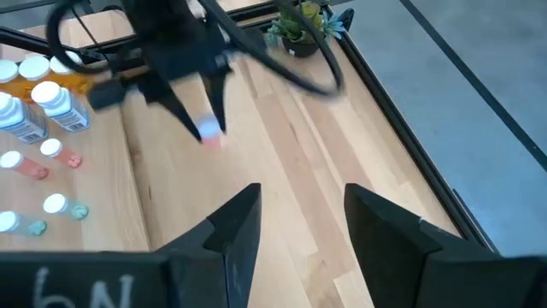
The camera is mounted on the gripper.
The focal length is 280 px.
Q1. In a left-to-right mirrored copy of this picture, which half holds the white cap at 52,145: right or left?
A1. right

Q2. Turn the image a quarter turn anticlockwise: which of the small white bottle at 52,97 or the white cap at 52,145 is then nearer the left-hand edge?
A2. the small white bottle

